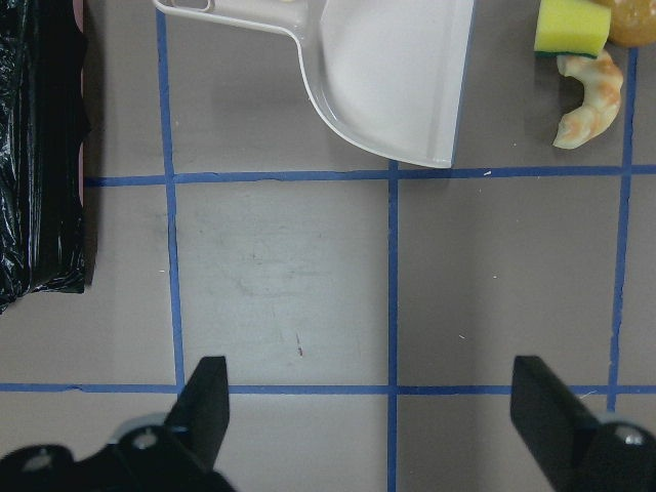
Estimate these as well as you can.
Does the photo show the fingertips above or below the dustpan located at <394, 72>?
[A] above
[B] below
B
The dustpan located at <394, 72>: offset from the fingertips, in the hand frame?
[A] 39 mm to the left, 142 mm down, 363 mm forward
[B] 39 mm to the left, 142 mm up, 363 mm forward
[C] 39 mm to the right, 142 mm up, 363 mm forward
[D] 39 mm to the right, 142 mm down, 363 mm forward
C
